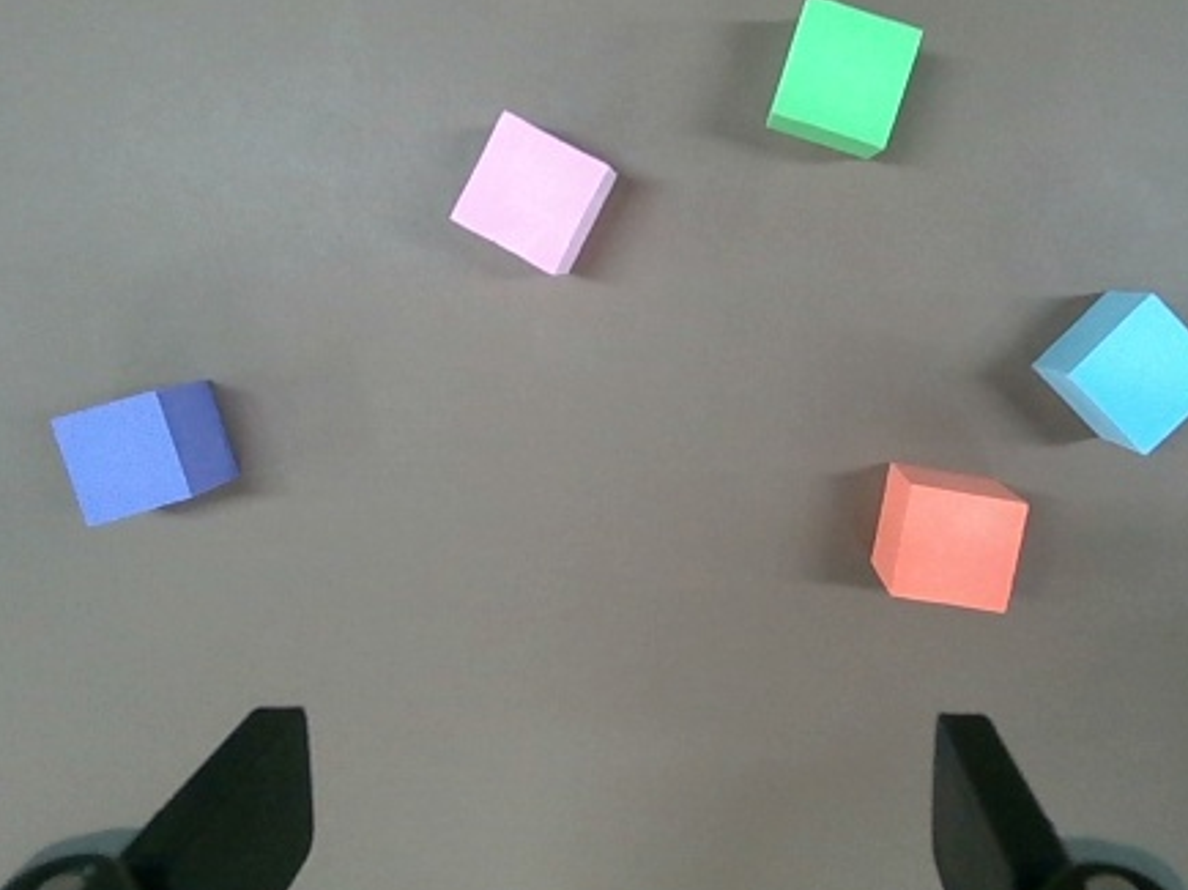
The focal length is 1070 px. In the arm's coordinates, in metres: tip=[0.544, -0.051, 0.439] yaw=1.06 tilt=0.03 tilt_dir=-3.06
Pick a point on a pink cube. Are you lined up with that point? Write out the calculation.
Pink cube: at (535, 190)
Where the gripper would land: (684, 432)
Gap right in the image: about -0.072 m
Gap up in the image: about 0.132 m
Image right, in the arm's axes = (cos(yaw), sin(yaw)) = (cos(1.06), sin(1.06)) = (0.489, 0.872)
Image up, in the arm's axes = (-sin(yaw), cos(yaw)) = (-0.872, 0.489)
Move = gap right * image right + gap up * image up = -0.072 * (0.489, 0.872) + 0.132 * (-0.872, 0.489) = (-0.150, 0.002) m
Target = tip + move = (0.544, -0.051) + (-0.150, 0.002) = (0.394, -0.049) m
Length of the move = sqrt((-0.150)^2 + 0.002^2) = 0.150 m
Lined up (within 0.02 m)? 0.150 >= 0.02, so no
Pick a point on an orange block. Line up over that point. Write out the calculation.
Orange block: at (948, 538)
Where the gripper would land: (684, 432)
Gap right in the image: about 0.138 m
Gap up in the image: about -0.050 m
Image right, in the arm's axes = (cos(yaw), sin(yaw)) = (cos(1.06), sin(1.06)) = (0.489, 0.872)
Image up, in the arm's axes = (-sin(yaw), cos(yaw)) = (-0.872, 0.489)
Move = gap right * image right + gap up * image up = 0.138 * (0.489, 0.872) + (-0.050) * (-0.872, 0.489) = (0.111, 0.096) m
Target = tip + move = (0.544, -0.051) + (0.111, 0.096) = (0.655, 0.045) m
Length of the move = sqrt(0.111^2 + 0.096^2) = 0.147 m
Lined up to begin with (within 0.02 m)? 0.147 >= 0.02, so no
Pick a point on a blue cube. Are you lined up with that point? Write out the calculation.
Blue cube: at (1131, 368)
Where the gripper would land: (684, 432)
Gap right in the image: about 0.231 m
Gap up in the image: about 0.036 m
Image right, in the arm's axes = (cos(yaw), sin(yaw)) = (cos(1.06), sin(1.06)) = (0.489, 0.872)
Image up, in the arm's axes = (-sin(yaw), cos(yaw)) = (-0.872, 0.489)
Move = gap right * image right + gap up * image up = 0.231 * (0.489, 0.872) + 0.036 * (-0.872, 0.489) = (0.082, 0.219) m
Target = tip + move = (0.544, -0.051) + (0.082, 0.219) = (0.626, 0.168) m
Length of the move = sqrt(0.082^2 + 0.219^2) = 0.234 m
Lined up (within 0.02 m)? 0.234 >= 0.02, so no
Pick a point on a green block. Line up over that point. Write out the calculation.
Green block: at (852, 58)
Where the gripper would land: (684, 432)
Gap right in the image: about 0.089 m
Gap up in the image: about 0.193 m
Image right, in the arm's axes = (cos(yaw), sin(yaw)) = (cos(1.06), sin(1.06)) = (0.489, 0.872)
Image up, in the arm's axes = (-sin(yaw), cos(yaw)) = (-0.872, 0.489)
Move = gap right * image right + gap up * image up = 0.089 * (0.489, 0.872) + 0.193 * (-0.872, 0.489) = (-0.125, 0.172) m
Target = tip + move = (0.544, -0.051) + (-0.125, 0.172) = (0.419, 0.121) m
Length of the move = sqrt((-0.125)^2 + 0.172^2) = 0.213 m
Lined up to begin with (within 0.02 m)? 0.213 >= 0.02, so no
